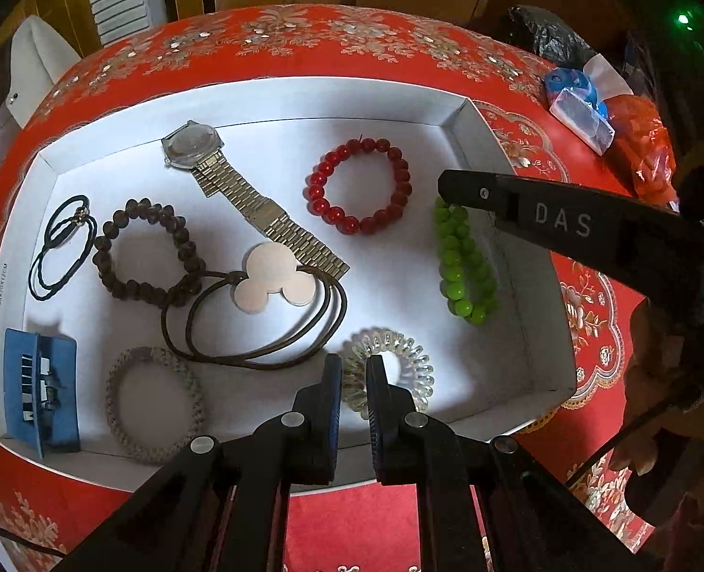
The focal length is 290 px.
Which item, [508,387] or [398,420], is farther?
[508,387]

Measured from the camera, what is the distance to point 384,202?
0.163 metres

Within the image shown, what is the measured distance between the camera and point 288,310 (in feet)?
0.442

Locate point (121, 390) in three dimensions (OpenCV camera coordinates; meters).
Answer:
(-0.115, 0.051, 0.105)

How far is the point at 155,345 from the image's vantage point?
0.116 meters

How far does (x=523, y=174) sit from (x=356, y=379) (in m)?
0.211

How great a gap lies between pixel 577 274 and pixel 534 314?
0.085 metres

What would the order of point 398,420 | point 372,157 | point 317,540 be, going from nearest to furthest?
1. point 398,420
2. point 317,540
3. point 372,157

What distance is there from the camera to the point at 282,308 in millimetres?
134

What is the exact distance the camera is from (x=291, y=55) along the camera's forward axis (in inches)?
8.23

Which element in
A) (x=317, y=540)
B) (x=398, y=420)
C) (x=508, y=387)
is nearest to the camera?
(x=398, y=420)

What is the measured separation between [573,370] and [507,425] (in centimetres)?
5.0

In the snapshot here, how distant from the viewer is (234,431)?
112 millimetres

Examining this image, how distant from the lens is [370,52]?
23.0 cm

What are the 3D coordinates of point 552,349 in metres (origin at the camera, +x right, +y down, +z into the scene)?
(0.111, 0.034, 0.132)

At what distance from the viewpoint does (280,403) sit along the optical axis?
12.0 centimetres

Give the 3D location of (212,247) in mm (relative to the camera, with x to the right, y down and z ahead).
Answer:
(-71, -20, 137)

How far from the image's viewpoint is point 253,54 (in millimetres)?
205

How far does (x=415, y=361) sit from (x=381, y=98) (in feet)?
0.553

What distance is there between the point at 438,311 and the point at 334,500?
4.30 inches

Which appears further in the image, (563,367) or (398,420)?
(563,367)

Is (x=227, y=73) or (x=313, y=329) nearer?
(x=313, y=329)

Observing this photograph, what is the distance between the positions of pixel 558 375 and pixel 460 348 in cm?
6.1
